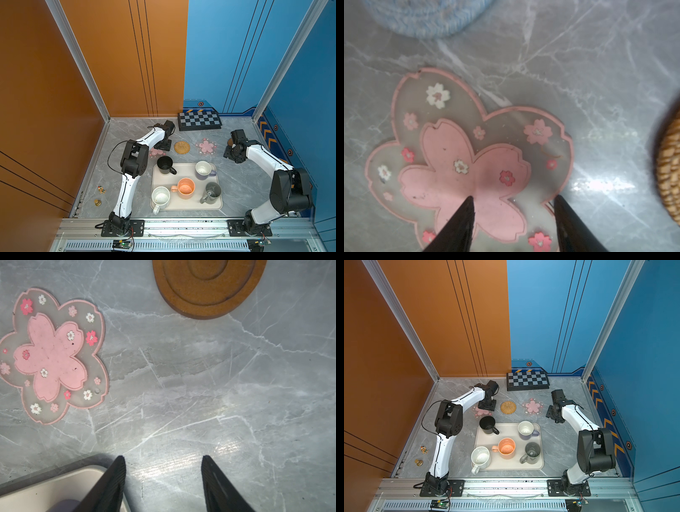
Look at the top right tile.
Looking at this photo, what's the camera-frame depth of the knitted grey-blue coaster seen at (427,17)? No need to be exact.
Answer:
Approx. 7 cm
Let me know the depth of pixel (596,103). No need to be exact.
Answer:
Approx. 8 cm
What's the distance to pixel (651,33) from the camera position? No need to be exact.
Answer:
Approx. 6 cm
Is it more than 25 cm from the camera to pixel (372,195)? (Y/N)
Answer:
N
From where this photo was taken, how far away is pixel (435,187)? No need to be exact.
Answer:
Approx. 11 cm
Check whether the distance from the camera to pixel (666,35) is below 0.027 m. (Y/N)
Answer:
N
